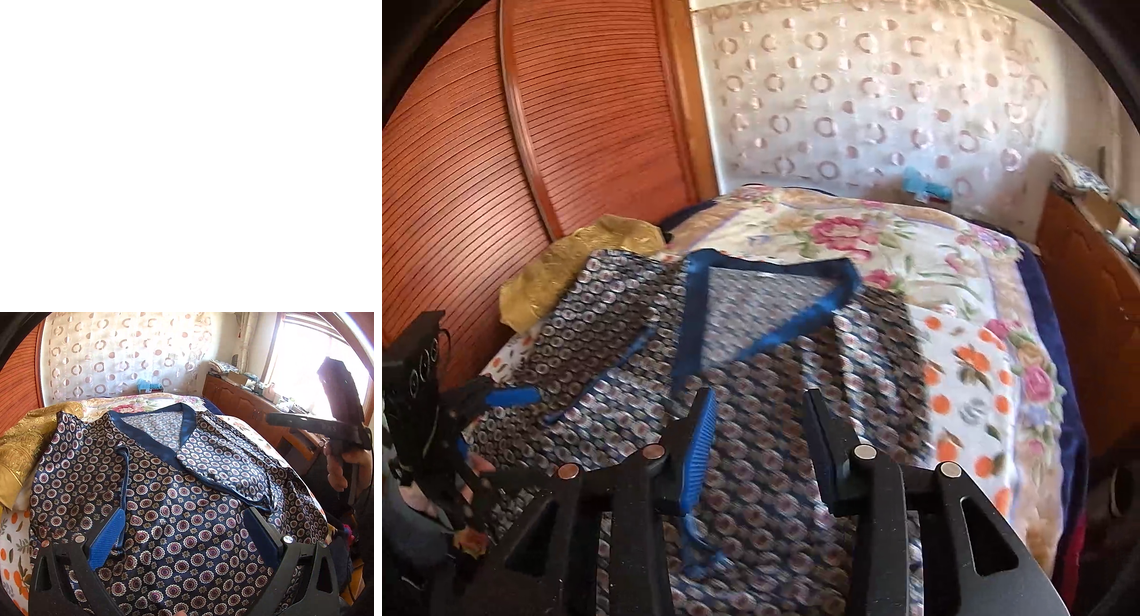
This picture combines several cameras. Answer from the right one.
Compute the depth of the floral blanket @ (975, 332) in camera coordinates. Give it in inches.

11.4 in

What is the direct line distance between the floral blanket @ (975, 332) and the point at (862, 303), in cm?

15.0 cm

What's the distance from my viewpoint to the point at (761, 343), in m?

0.320 m

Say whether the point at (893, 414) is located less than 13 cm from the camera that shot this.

no

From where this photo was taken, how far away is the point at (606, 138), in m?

0.761 m

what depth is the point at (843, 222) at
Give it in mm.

1042 mm

